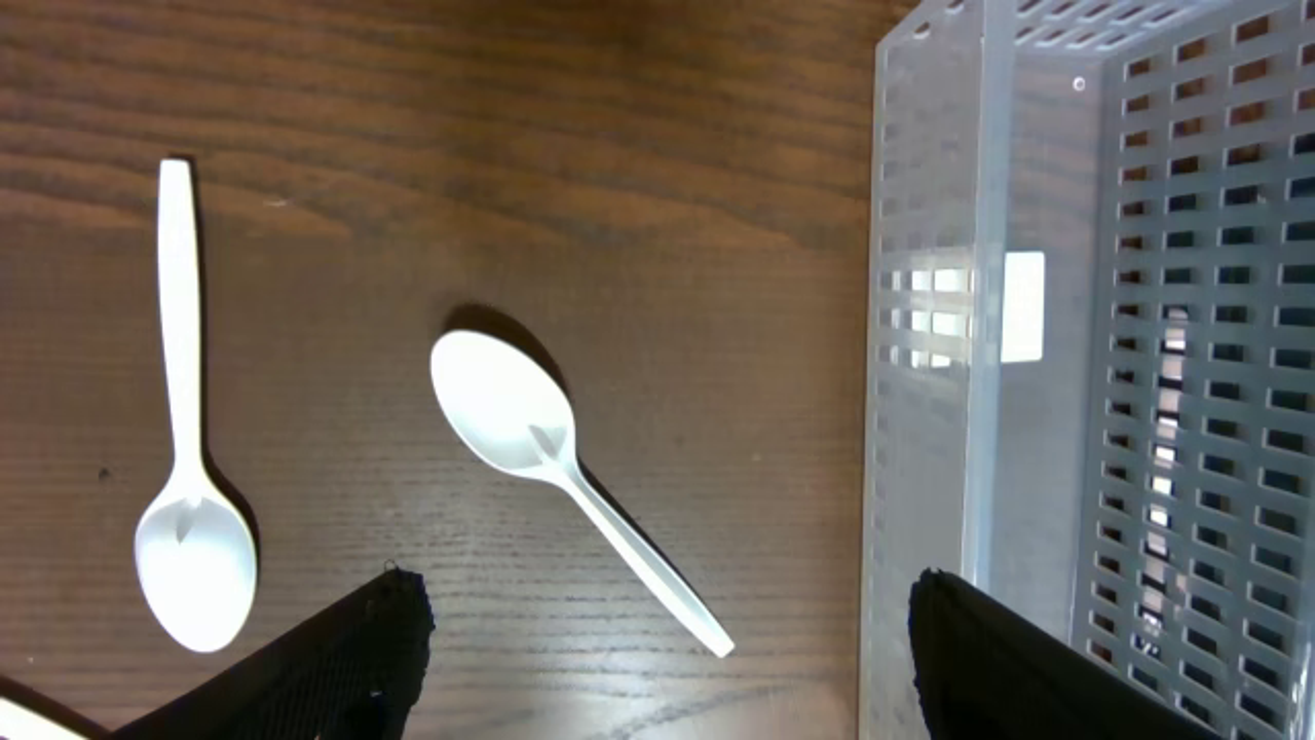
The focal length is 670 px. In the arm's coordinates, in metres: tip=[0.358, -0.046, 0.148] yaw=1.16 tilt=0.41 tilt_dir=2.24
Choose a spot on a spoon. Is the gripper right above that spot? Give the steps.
Spoon: pixel (504, 401)
Where the gripper would land: (575, 424)
Gap right in the picture ≈ -0.026 m
Gap up in the picture ≈ 0.009 m
Picture right, in the arm's axes = (cos(yaw), sin(yaw)) = (cos(1.16), sin(1.16)) = (0.399, 0.917)
Picture up, in the arm's axes = (-sin(yaw), cos(yaw)) = (-0.917, 0.399)
Move = gap right · picture right + gap up · picture up = -0.026 · (0.399, 0.917) + 0.009 · (-0.917, 0.399) = (-0.019, -0.020) m
Goal = tip + move = (0.358, -0.046) + (-0.019, -0.020) = (0.339, -0.066) m
Distance to move = √((-0.019)² + (-0.020)²) = 0.028 m
Lined up (within 0.02 m)? 0.028 ≥ 0.02, so no
